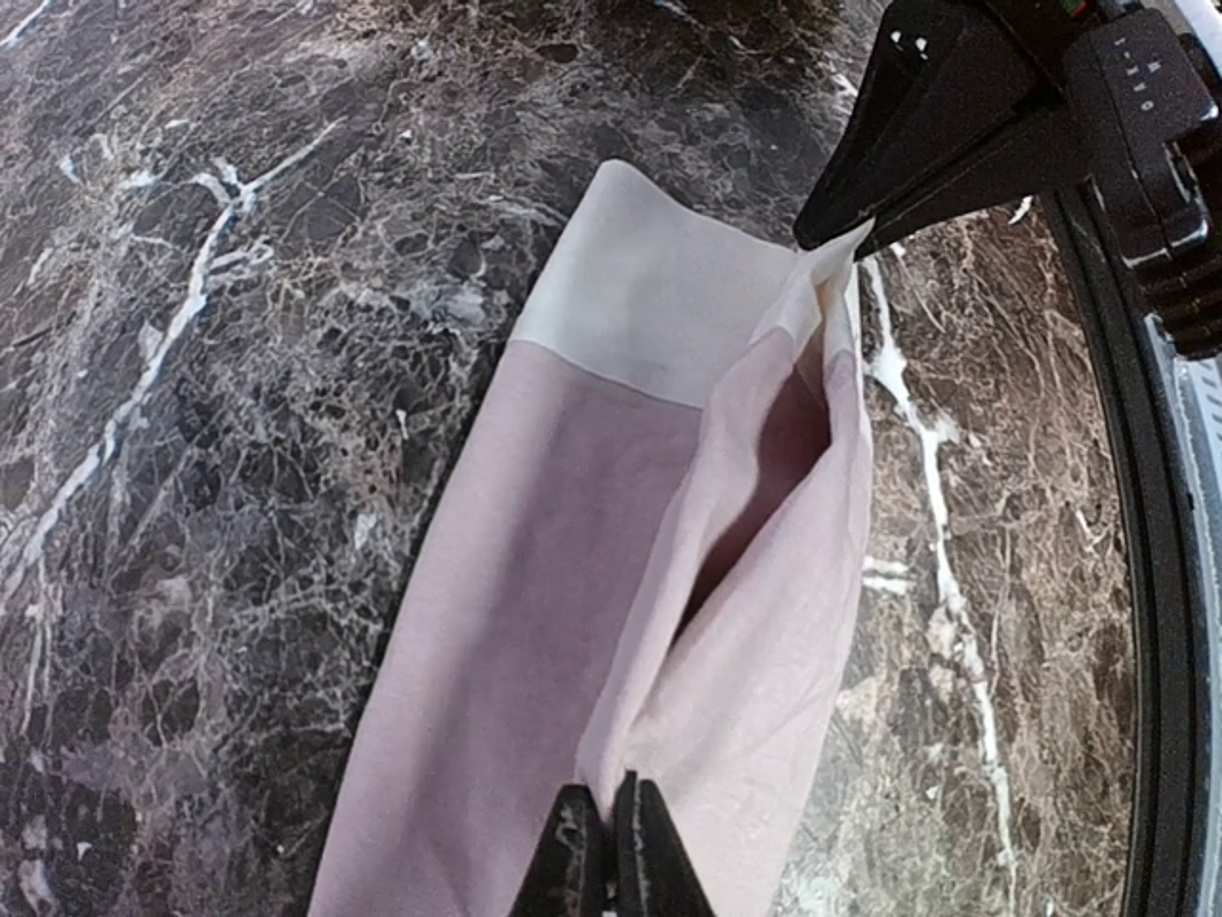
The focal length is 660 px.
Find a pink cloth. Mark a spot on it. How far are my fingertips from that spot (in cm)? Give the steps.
Where the fingertips would meet: pixel (610, 808), depth ~ 9.2 cm
Pink cloth: pixel (575, 593), depth ~ 15.4 cm
Ahead = object depth - fingertip depth = 15.4 - 9.2 = 6.2 cm
Right of the fingertips ~ -0.7 cm
Down from the fingertips ~ -2.3 cm
Total distance = sqrt(ahead**2 + right**2 + down**2) = sqrt(6.2**2 + (-0.7)**2 + (-2.3)**2) = 6.6 cm
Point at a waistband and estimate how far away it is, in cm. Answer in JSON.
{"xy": [669, 285], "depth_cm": 19.1}
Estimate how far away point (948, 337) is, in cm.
20.6
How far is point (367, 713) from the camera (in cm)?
13.4
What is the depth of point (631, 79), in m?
0.230
